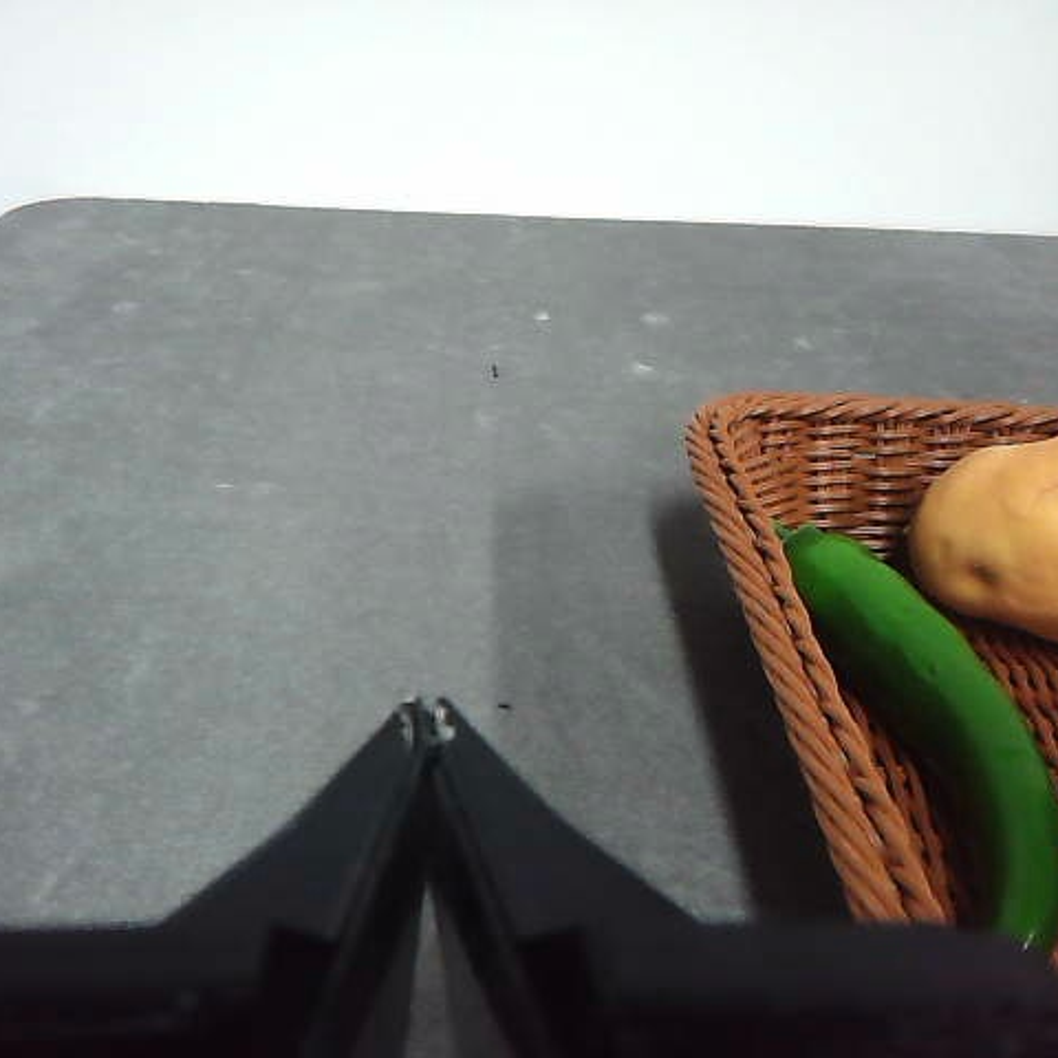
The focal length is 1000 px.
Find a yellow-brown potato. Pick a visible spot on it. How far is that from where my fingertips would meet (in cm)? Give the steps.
Where the fingertips would meet: pixel (426, 732), depth ≈ 13.3 cm
Yellow-brown potato: pixel (1015, 523), depth ≈ 29.6 cm
Ahead = object depth − fingertip depth = 29.6 − 13.3 = 16.3 cm
Right of the fingertips ≈ 17.3 cm
Down from the fingertips ≈ -2.9 cm
Straight-line distance = √(ahead² + right² + down²) = √(16.3² + 17.3² + (-2.9)²) = 23.9 cm
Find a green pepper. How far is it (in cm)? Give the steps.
Position in the image: (931, 693)
Opposite edges: (904, 742), (1001, 685)
Size in pixels = √((1001 − 904)² + (742 − 685)²) = 113 px
Real size ≈ 2.8 cm
Distance from the camera = focal length × real size ÷ size in pixels = 1000 × 2.8 ÷ 113 = 24.8 cm
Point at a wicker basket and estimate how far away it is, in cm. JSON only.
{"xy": [838, 461], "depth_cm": 35.3}
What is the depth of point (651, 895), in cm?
8.3
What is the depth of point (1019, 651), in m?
0.314
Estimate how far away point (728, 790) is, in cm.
28.3
